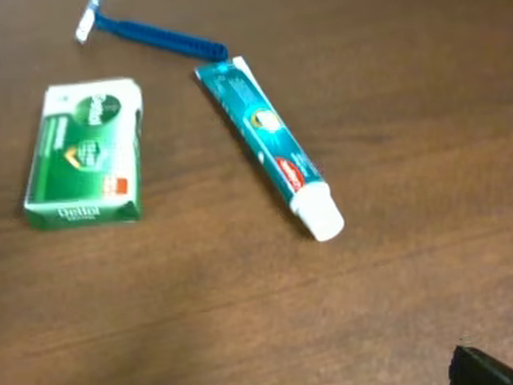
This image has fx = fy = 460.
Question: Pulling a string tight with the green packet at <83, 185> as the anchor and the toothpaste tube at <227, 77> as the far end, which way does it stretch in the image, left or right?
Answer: Right

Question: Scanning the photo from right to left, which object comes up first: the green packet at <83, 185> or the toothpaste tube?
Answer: The toothpaste tube

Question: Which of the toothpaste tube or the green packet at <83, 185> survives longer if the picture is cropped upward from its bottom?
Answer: The toothpaste tube

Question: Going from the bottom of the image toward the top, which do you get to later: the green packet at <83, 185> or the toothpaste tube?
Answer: The toothpaste tube

